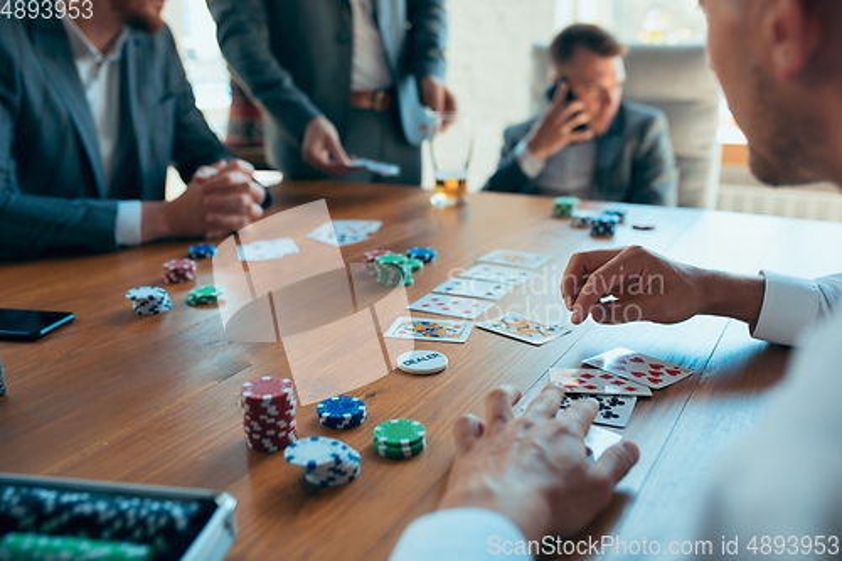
Prompt: Could you tell me how long the card with red heart suit near (639,368) is in the real world? Roughly is fine.
Response: approximately 83 millimeters

Prompt: Figure out the length of the glass of amber drink near (452,157). Roughly is fine.
Response: approximately 131 millimeters

Prompt: Before I go further, how long is the single poker chip on table near (315,452)? Roughly is fine.
Response: approximately 40 millimeters

Prompt: How far apart are the card with red heart suit near (639,368) and the glass of amber drink near (452,157) in real space, point to point? Roughly is fine.
Response: approximately 623 millimeters

